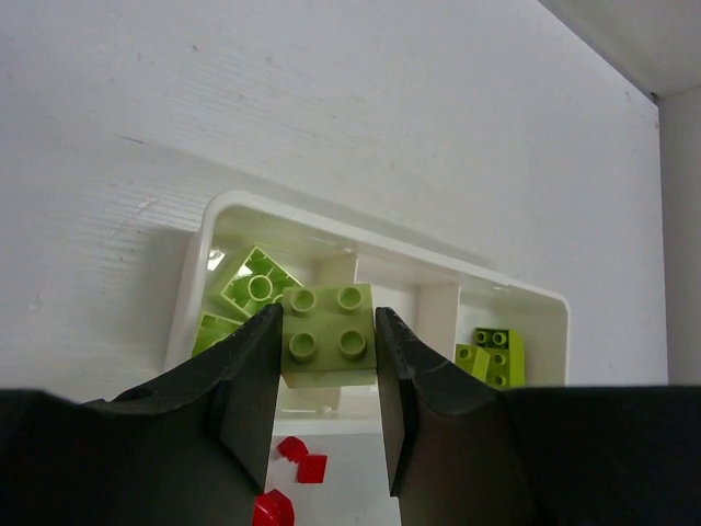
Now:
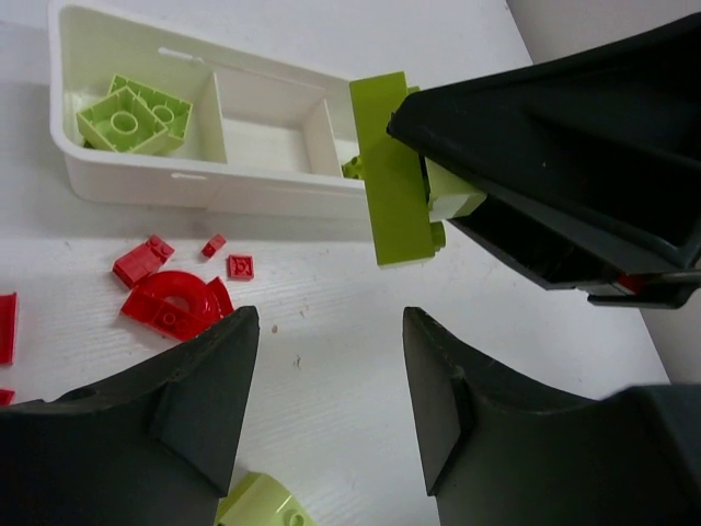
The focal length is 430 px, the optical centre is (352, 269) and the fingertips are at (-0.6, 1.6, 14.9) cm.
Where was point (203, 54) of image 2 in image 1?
[350, 246]
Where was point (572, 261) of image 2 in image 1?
out of view
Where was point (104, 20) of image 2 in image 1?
[262, 214]
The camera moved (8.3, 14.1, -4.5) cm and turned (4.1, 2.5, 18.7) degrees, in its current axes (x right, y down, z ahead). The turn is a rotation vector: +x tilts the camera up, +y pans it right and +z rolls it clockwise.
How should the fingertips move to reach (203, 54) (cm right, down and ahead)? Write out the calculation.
In image 1: (350, 246)
Lens distortion: small
Without the rotation = (350, 246) rotated by (-4.1, -2.5, -18.7) degrees = (329, 281)
Disparity in y = 281 - 54 = 227 px
Pixels from centre = 281 - 269 = 12 px
Depth = (focal length · move down - pixels from centre · move ahead) / disparity = (430 · 14.1 - 12 · (-4.5)) / 227 = (6063 - (-54)) / 227 = 6117 / 227 = 26.9 cm
Right of the camera ≈ -9.5 cm
Down from the camera ≈ -13.6 cm
From the fingertips = (right, down, depth) - fingertips = (-9.5, -13.6, 26.9) - (-0.6, 1.6, 14.9) = (-8.9, -15.2, 12.0) cm
Between the fingers? no
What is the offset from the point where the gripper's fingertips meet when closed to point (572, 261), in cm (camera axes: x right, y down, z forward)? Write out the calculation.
In image 1: out of view, so can't triangulate
Depth by eye ≈ 16.5 cm
Right of the camera = (x - centre x) · depth / focal length = (572 - 352) · 16.5 / 430 = 8.4 cm
Down from the camera = (y - centre y) · depth / focal length = (261 - 269) · 16.5 / 430 = -0.3 cm
From the fingertips = (right, down, depth) - fingertips = (8.4, -0.3, 16.5) - (-0.6, 1.6, 14.9) = (9.0, -1.9, 1.6) cm
Between the fingers? no
